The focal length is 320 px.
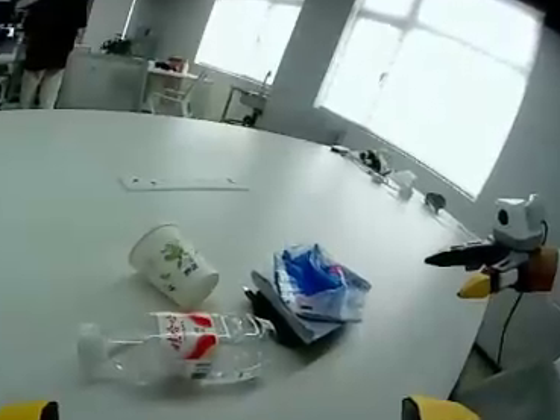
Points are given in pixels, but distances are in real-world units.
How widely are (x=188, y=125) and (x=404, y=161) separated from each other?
6.498ft

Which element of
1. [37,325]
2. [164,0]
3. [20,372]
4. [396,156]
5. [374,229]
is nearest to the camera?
[20,372]

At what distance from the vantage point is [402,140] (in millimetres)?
2559

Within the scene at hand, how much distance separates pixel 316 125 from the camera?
121.66 inches

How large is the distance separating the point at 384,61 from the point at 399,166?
0.982 m

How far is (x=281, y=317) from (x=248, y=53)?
157.34 inches

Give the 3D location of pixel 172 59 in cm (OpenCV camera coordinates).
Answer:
(-125.0, -193.6, 354.8)

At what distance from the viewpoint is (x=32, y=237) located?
0.314 meters

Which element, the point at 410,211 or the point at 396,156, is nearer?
the point at 410,211

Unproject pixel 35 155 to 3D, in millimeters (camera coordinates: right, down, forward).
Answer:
(-479, -134, 503)

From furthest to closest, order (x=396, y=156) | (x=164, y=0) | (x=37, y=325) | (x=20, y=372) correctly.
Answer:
(x=164, y=0) > (x=396, y=156) > (x=37, y=325) > (x=20, y=372)

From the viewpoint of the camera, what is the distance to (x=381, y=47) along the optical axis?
2.601 metres

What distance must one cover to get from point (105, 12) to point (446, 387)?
625.6 cm

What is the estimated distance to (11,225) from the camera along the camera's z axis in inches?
12.31

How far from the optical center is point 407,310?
53.3 cm

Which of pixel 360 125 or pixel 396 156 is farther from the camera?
pixel 360 125

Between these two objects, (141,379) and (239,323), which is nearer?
(141,379)

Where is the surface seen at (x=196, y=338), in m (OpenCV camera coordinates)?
(-0.064, 0.101, 0.230)

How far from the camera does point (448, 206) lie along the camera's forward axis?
2287 millimetres

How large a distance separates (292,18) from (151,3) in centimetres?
348.6

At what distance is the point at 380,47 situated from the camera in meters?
2.611

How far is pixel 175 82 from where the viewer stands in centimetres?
332.9

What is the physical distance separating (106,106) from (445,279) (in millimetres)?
1662
